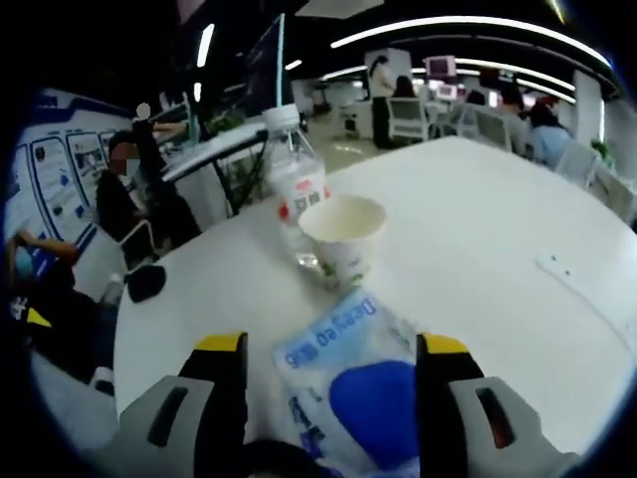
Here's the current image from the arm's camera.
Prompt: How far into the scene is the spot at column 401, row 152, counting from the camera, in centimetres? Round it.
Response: roughly 55 cm

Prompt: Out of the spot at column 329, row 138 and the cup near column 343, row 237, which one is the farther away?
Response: the spot at column 329, row 138

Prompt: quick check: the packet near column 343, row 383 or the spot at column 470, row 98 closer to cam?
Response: the packet near column 343, row 383

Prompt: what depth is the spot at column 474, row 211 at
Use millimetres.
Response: roughly 283 mm

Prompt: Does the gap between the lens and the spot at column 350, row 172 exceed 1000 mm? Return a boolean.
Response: false

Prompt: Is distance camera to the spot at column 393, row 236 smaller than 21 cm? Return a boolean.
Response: false

